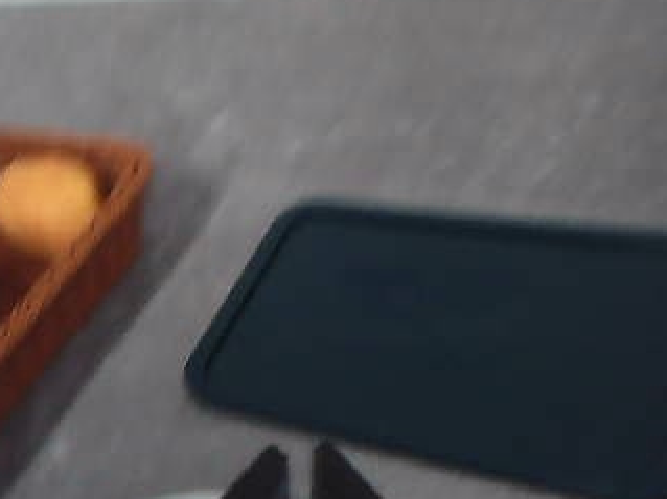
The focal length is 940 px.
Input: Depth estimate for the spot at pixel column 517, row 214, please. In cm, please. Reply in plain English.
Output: In camera coordinates, the spot at pixel column 517, row 214 has a depth of 55.2cm.
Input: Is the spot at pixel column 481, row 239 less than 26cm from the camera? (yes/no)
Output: No.
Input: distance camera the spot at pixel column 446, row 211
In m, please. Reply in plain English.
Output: The depth of the spot at pixel column 446, row 211 is 0.569m.
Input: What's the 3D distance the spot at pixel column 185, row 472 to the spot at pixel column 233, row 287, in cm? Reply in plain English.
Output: The spot at pixel column 185, row 472 and the spot at pixel column 233, row 287 sit about 12.6cm from each other.
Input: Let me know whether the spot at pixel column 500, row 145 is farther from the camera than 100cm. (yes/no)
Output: No.
